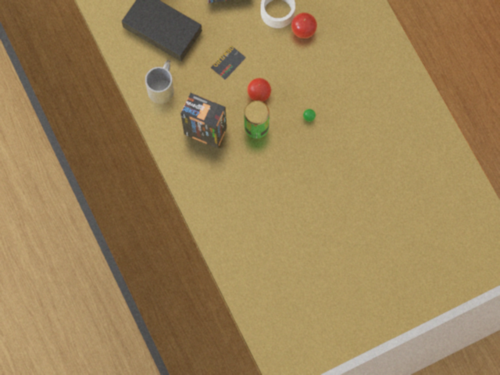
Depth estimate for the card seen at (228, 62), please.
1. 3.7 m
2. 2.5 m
1.
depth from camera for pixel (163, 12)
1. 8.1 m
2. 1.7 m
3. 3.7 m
3.
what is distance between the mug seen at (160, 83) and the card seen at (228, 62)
0.2 m.
